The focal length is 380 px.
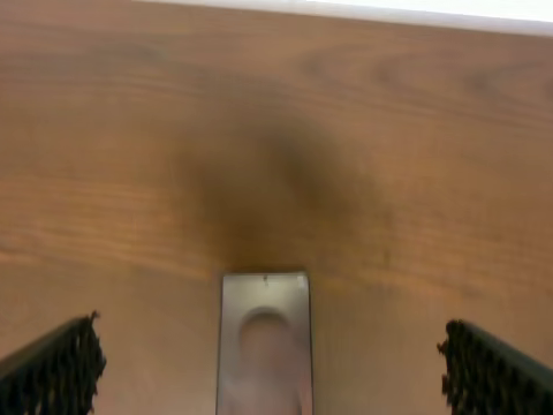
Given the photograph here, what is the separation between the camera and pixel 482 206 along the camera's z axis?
367mm

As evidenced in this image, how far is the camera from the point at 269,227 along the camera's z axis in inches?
13.96

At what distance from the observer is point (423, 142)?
0.39m

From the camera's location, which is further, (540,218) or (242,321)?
(540,218)

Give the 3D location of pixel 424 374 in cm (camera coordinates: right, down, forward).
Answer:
(12.4, 13.9, 30.9)

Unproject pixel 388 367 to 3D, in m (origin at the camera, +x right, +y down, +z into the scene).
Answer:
(0.094, 0.133, 0.310)

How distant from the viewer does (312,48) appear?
1.440 feet

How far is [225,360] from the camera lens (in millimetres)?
310

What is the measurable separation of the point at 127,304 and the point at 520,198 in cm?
38.9

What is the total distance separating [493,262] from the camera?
34.5cm

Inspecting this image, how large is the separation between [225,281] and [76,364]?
245 mm

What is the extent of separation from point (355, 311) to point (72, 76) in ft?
1.28

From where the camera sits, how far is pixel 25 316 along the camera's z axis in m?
0.32

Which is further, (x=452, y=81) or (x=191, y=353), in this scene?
(x=452, y=81)

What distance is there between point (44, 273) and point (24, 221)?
57 millimetres

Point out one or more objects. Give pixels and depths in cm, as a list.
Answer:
- phone [264,345]: 31.4 cm

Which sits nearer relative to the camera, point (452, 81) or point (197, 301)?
point (197, 301)

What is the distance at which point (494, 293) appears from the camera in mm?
335
